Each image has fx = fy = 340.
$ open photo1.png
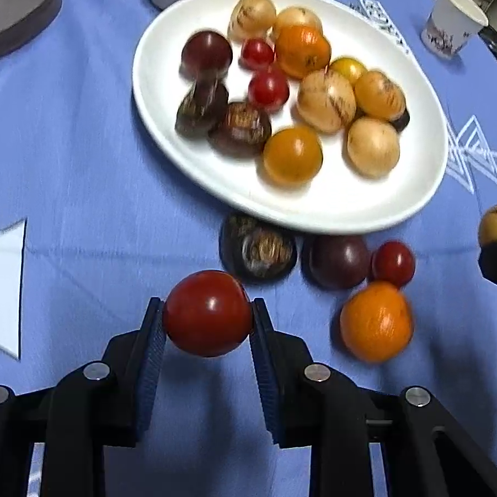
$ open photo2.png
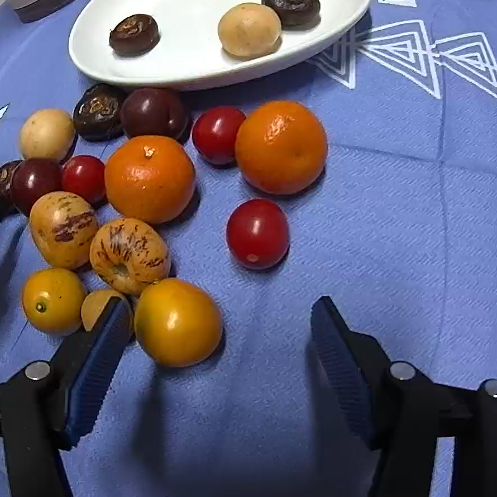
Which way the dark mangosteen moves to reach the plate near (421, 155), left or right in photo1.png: right.
